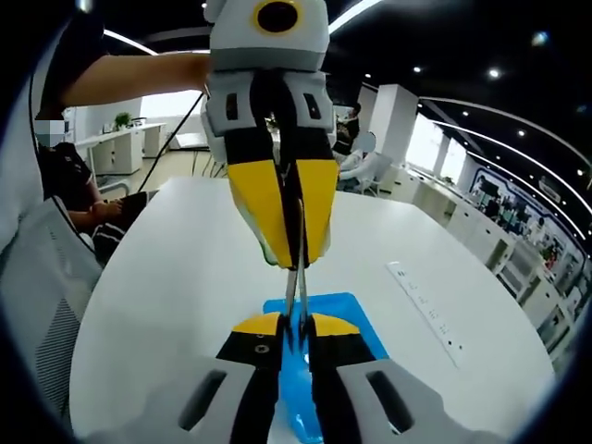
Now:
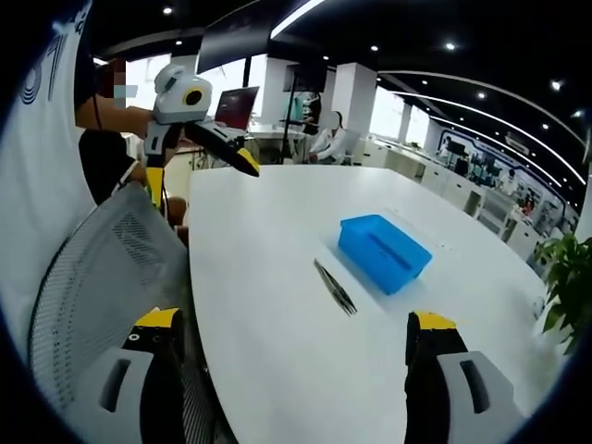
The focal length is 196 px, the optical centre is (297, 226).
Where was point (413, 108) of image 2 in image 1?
[452, 141]
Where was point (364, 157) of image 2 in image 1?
[395, 185]
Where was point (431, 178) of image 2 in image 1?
[460, 219]
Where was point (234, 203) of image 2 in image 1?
[177, 228]
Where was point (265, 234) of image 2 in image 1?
[177, 283]
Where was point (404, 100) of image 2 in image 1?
[443, 131]
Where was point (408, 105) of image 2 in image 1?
[447, 137]
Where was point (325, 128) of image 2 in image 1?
[357, 149]
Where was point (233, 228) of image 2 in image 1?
[150, 264]
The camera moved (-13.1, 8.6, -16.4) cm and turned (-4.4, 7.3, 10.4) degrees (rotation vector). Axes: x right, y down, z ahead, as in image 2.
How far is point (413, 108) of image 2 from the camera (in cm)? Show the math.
Same point in image 1: (452, 141)
Lens distortion: too large to triangulate
Depth by eye ≈ 455.0 cm
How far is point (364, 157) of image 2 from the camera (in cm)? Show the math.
Same point in image 1: (395, 185)
Lens distortion: too large to triangulate
Depth by eye ≈ 351.2 cm
